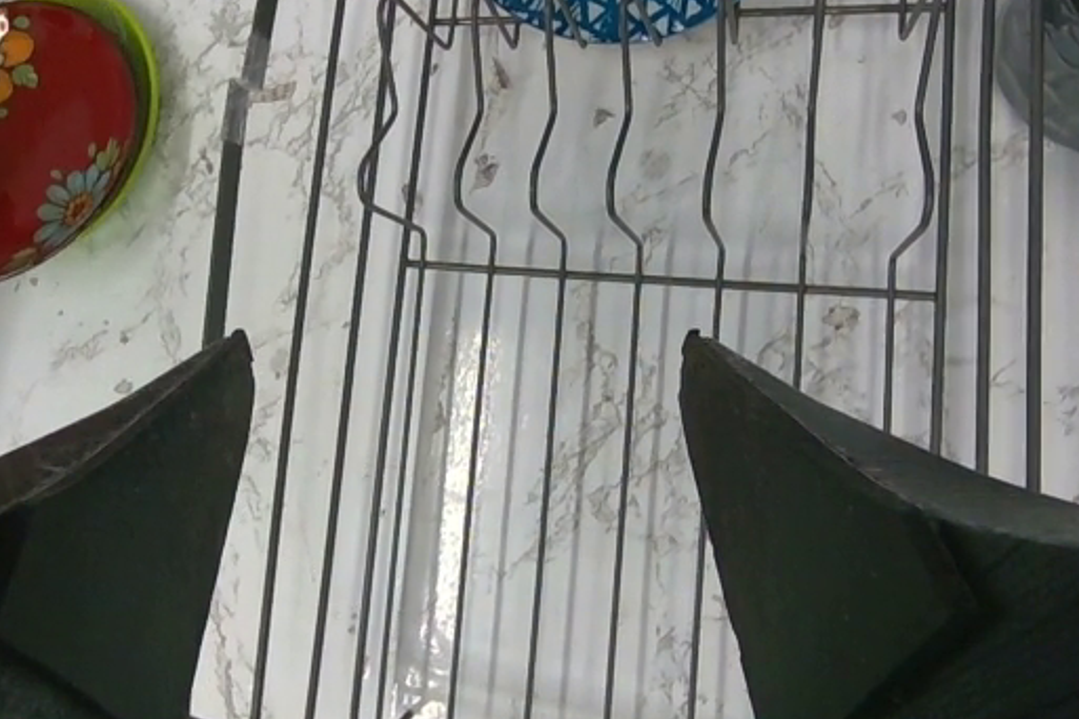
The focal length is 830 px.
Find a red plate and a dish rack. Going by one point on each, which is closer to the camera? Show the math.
Red plate: pixel (13, 93), depth ≈ 43.8 cm
Dish rack: pixel (796, 179), depth ≈ 33.0 cm
Comparison: 33.0 < 43.8
Answer: dish rack
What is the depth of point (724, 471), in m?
0.12
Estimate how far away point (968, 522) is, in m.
0.07
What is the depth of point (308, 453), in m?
0.38
